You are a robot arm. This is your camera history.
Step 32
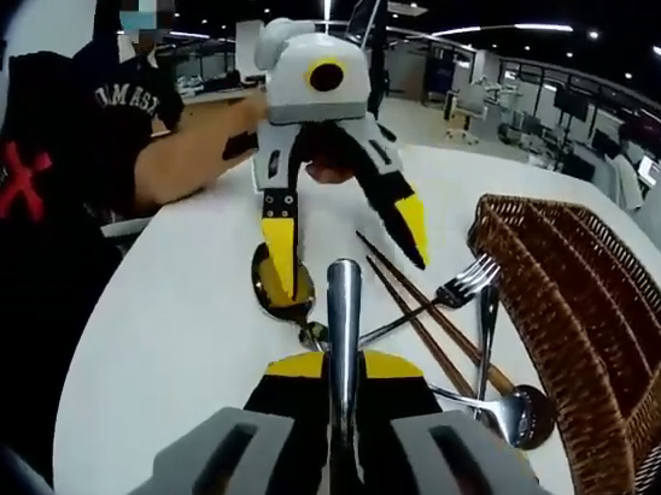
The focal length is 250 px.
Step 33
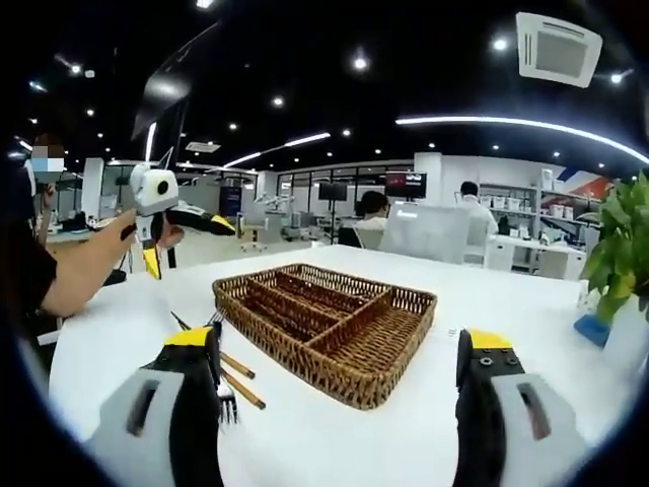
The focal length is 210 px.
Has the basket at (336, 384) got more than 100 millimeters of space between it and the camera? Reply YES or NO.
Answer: YES
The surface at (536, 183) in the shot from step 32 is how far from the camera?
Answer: 416 millimeters
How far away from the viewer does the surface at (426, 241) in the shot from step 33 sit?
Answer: 984 millimeters
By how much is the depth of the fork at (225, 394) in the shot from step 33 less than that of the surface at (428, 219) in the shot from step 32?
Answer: 118 millimeters
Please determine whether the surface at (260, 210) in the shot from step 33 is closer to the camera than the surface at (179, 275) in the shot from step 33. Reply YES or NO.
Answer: NO
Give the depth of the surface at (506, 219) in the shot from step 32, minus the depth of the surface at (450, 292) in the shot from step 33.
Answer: -261 millimeters
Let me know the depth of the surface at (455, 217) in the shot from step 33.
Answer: 913 millimeters
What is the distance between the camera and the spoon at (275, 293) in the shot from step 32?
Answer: 174 millimeters
